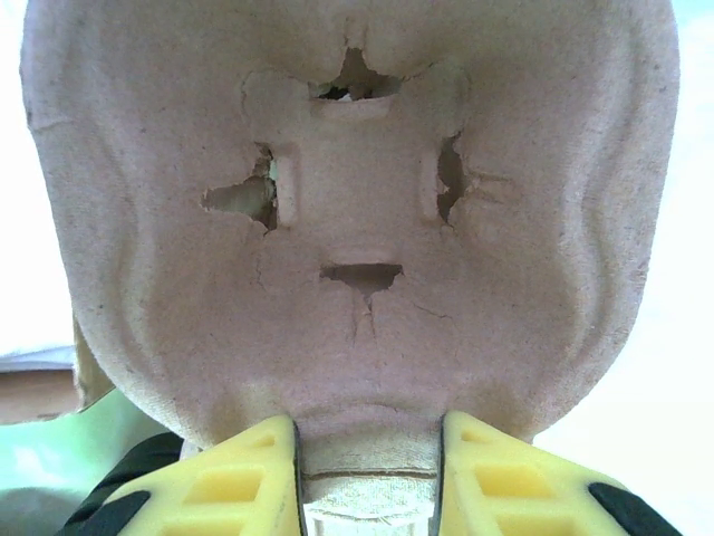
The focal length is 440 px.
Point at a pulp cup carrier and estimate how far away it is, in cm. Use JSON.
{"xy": [357, 223], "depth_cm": 11.3}
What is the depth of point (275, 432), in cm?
8.3
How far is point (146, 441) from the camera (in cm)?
20.7
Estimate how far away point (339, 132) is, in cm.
10.8
